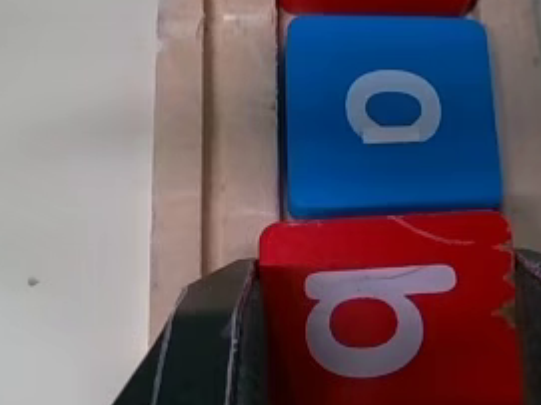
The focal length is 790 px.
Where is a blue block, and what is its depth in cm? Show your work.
Location: (370, 148)
Endpoints: (285, 117), (494, 109)
Span in pixels = √((494 - 285)² + (117 - 109)²) = 209 px
Real span ≈ 3.3 cm
Depth = focal length · real span / span in pixels = 790 · 3.3 / 209 = 12.5 cm
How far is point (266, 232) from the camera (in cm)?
10.2
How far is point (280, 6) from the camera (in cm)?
13.3
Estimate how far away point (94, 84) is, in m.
0.143
